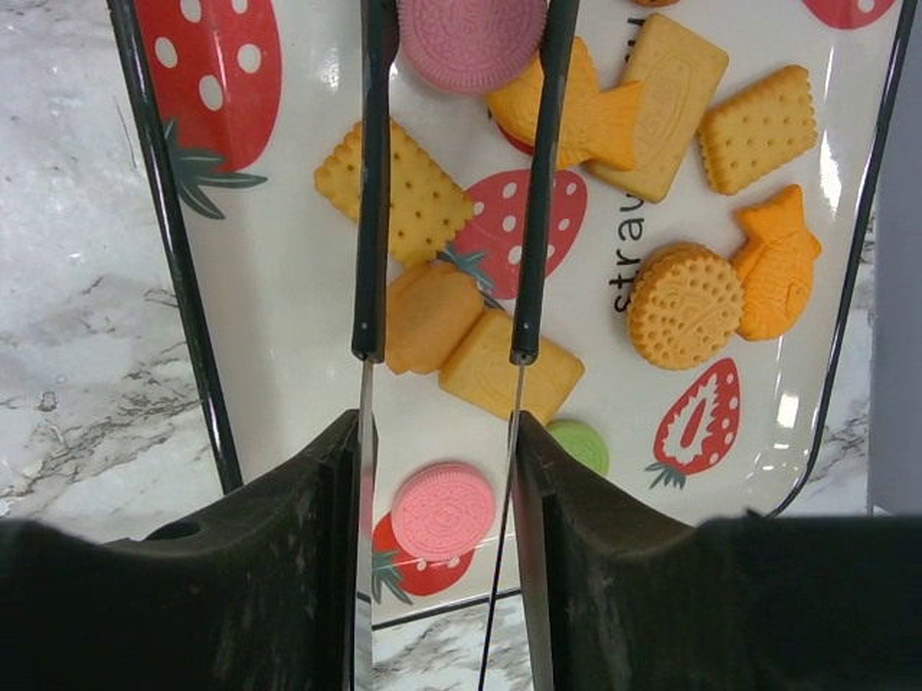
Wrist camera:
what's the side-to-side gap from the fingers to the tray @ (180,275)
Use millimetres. Taken left-right from the claw, the tray @ (180,275) is located 80 millimetres left.
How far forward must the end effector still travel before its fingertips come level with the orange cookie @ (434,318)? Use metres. The orange cookie @ (434,318) lies ahead of the gripper tips, along the gripper axis, by 0.051 metres.
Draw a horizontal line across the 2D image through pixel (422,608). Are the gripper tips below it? No.
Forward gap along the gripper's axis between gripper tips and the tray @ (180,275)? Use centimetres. The forward offset of the tray @ (180,275) from the gripper's fingertips along the approach axis is 4.6 centimetres.
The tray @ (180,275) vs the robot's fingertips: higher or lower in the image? The tray @ (180,275) is higher in the image.
